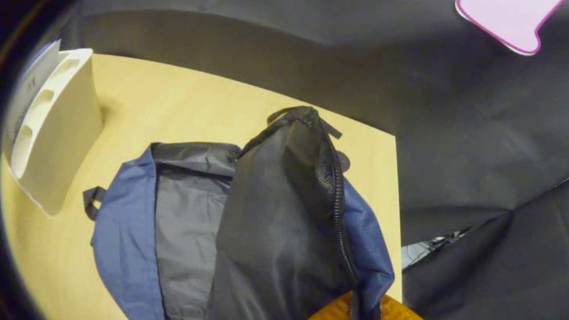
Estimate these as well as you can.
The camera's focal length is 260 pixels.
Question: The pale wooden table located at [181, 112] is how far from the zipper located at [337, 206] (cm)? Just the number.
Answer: 45.5

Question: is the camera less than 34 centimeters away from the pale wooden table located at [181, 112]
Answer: Nope

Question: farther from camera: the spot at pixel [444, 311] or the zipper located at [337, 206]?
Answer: spot at pixel [444, 311]

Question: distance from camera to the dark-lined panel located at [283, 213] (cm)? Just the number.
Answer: 17.7

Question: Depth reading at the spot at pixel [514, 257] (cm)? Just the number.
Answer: 43.2

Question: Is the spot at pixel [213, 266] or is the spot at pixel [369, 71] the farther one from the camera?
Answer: spot at pixel [369, 71]

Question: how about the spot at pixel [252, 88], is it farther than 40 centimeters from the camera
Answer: Yep

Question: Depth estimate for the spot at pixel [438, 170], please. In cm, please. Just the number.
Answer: 57.6

